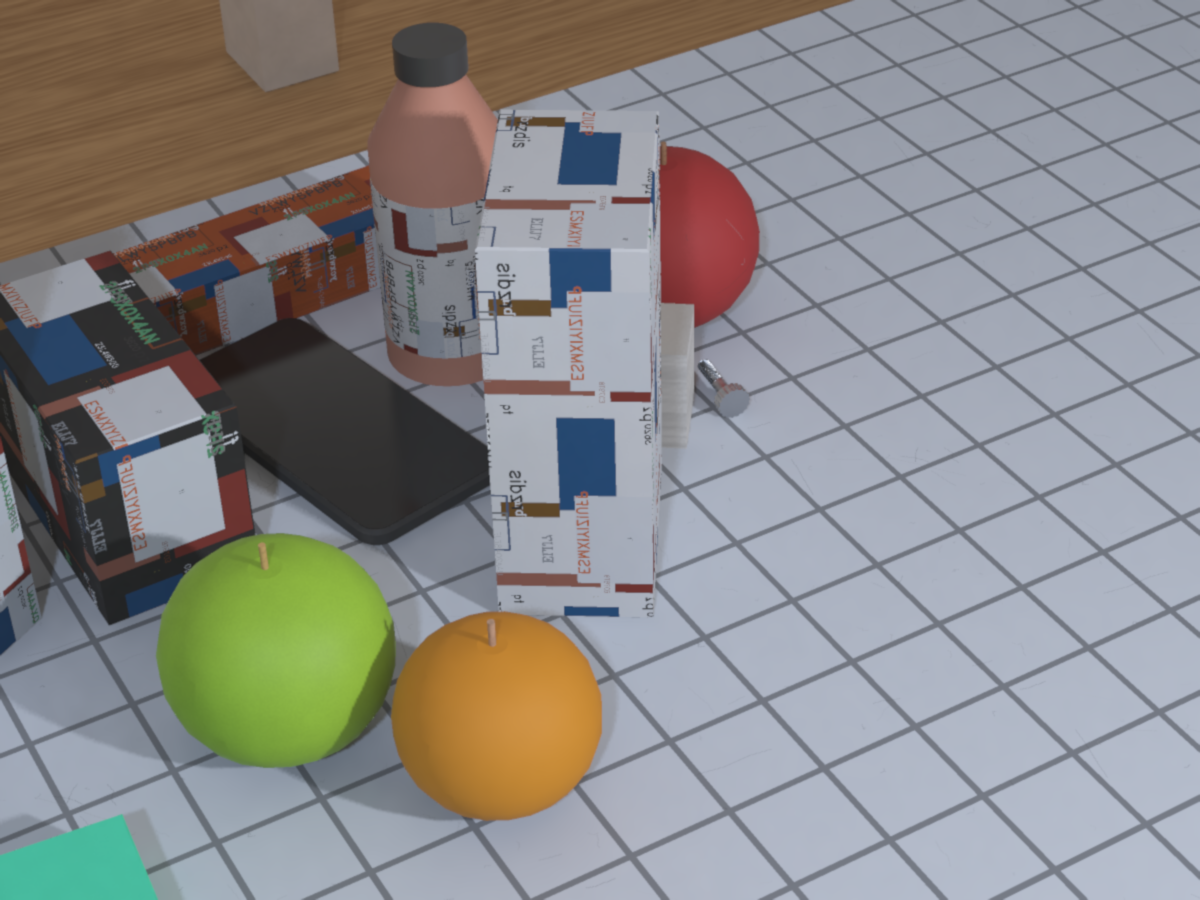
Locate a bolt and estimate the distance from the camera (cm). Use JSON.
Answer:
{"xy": [727, 394], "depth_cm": 98.5}

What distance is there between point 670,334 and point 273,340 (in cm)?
18.5

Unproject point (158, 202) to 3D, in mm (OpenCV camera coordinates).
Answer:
(-480, -269, 2568)

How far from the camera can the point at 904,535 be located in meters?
0.931

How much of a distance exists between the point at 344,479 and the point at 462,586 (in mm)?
76

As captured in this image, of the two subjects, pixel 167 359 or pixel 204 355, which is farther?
pixel 204 355

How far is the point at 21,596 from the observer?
0.888 m

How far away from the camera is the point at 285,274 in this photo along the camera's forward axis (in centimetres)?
104.0

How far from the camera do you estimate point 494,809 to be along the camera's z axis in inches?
31.08

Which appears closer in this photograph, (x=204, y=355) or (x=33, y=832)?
(x=33, y=832)

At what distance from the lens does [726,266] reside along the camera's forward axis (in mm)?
1002

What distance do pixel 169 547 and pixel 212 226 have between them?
8.27 inches

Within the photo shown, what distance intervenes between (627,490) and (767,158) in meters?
0.345

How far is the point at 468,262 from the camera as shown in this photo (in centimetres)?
97.9

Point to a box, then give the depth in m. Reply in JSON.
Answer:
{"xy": [117, 434], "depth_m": 0.862}

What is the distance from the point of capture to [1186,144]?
1.158 meters

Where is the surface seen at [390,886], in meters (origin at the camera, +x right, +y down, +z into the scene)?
(-0.071, 0.147, 0.795)

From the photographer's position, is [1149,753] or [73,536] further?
[73,536]

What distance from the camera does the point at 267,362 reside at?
1.018 metres
